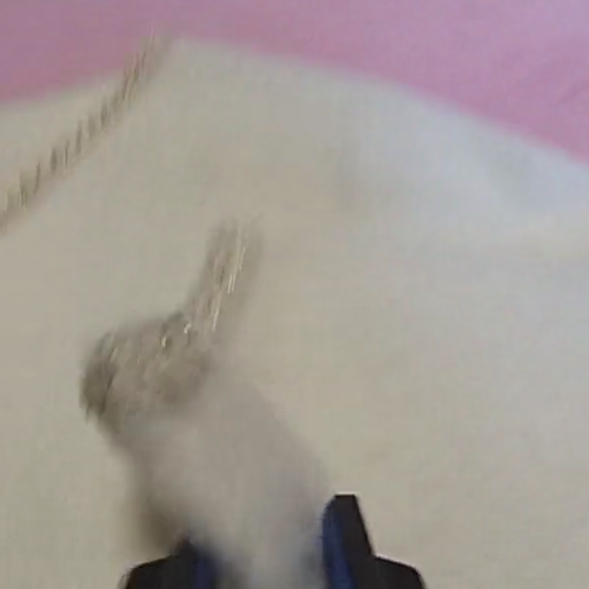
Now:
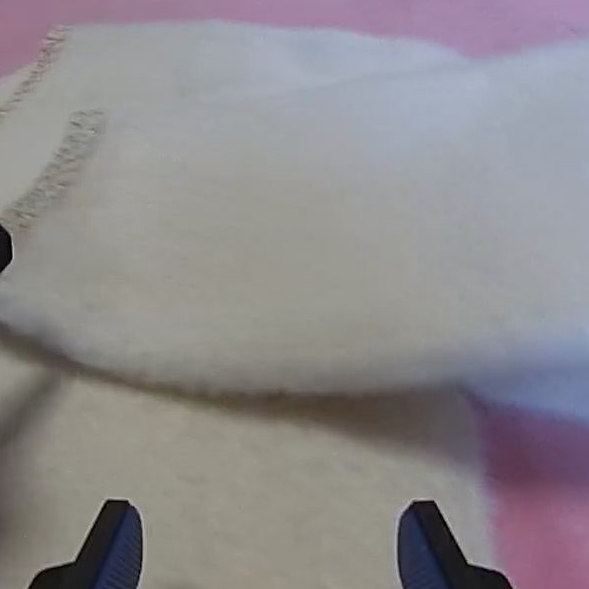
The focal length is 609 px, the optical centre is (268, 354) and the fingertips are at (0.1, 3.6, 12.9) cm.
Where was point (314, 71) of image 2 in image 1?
[523, 205]
